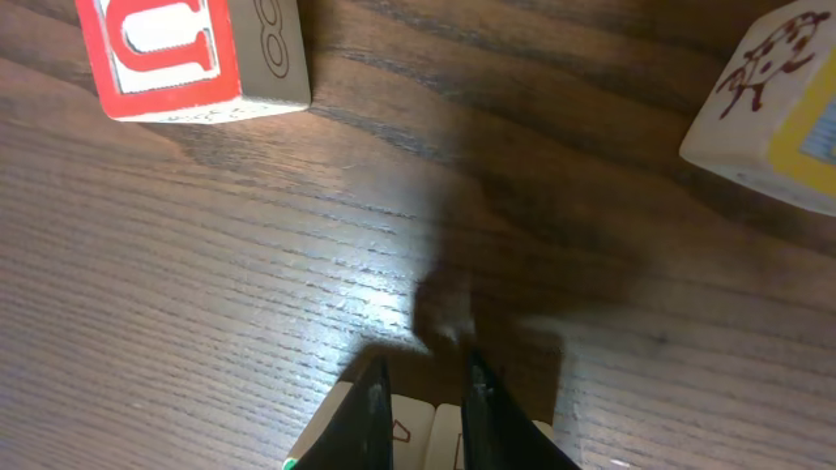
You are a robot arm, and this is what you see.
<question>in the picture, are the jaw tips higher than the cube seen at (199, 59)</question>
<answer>No.</answer>
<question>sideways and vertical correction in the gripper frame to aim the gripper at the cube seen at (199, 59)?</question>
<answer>Left by 3.8 cm / up by 6.8 cm.</answer>
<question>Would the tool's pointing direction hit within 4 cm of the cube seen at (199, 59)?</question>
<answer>No.</answer>
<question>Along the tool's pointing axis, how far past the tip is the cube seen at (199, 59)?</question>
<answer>0.9 cm.</answer>
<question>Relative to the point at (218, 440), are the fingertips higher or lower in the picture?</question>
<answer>Higher.</answer>
